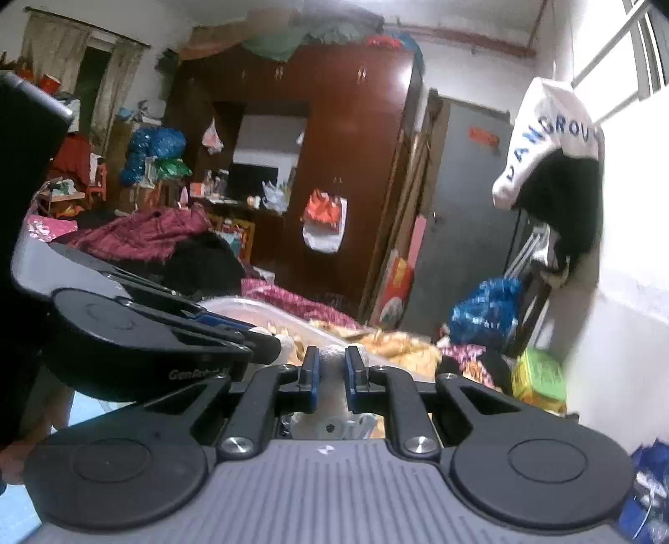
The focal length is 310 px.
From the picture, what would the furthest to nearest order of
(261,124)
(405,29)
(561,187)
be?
(261,124) → (405,29) → (561,187)

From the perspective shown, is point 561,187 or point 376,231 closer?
point 561,187

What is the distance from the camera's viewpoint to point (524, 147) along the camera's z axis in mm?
860

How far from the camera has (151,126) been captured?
2680 mm

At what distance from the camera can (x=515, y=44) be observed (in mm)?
1834

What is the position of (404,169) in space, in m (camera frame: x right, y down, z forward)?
(0.577, -0.894, 2.379)

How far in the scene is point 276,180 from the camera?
8.880 feet

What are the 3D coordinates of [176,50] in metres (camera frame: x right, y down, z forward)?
(-1.942, -2.847, 2.734)

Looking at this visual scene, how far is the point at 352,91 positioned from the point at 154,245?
1875mm

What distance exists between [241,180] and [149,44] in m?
2.281

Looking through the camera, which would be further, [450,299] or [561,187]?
[450,299]

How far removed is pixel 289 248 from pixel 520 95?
250.2 centimetres

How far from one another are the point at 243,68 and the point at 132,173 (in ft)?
4.842

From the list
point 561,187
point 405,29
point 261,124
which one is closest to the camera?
point 561,187

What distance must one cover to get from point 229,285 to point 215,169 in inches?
86.14

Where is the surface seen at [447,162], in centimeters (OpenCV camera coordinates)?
(90.9, -93.1, 224.8)

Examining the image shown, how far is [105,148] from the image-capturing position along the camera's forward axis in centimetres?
255.5

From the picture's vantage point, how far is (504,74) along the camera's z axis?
6.799 ft

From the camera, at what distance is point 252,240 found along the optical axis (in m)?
2.583

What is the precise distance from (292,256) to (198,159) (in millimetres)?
1416

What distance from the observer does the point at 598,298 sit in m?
0.763

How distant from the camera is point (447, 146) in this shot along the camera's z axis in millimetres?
2219
